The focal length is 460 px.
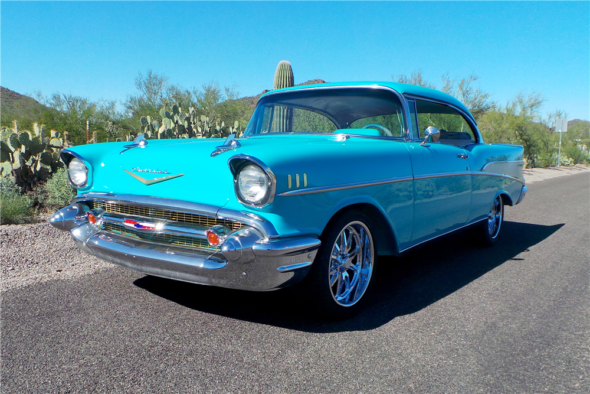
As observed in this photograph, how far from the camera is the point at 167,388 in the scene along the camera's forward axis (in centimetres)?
204

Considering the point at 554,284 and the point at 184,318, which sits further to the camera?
the point at 554,284

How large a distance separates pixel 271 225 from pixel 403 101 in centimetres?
185

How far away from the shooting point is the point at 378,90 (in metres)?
3.61

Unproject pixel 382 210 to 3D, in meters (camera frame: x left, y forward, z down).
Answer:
(-0.58, 3.04, 0.09)

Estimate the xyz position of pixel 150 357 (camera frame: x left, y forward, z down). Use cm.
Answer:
(73, 231, 81)

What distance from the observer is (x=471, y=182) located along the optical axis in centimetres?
422

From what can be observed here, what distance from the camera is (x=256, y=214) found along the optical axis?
2.40 m

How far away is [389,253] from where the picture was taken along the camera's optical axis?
10.8 feet

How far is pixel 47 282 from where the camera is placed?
344 centimetres

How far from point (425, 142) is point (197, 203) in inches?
78.2

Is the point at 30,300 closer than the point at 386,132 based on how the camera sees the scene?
Yes

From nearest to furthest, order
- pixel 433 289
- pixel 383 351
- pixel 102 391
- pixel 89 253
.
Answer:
pixel 102 391 < pixel 383 351 < pixel 89 253 < pixel 433 289

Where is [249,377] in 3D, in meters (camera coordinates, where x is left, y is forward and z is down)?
(0.21, 2.14, 0.85)

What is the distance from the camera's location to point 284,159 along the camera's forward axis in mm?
2469

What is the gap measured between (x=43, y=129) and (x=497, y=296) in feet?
23.6

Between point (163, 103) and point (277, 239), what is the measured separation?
15.5m

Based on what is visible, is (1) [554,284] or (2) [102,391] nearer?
(2) [102,391]

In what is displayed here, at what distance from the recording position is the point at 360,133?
11.7 ft

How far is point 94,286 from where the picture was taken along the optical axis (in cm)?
337

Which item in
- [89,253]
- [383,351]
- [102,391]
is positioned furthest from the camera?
[89,253]

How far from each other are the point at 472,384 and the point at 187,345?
1443 millimetres

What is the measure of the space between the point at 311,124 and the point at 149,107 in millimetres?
13988
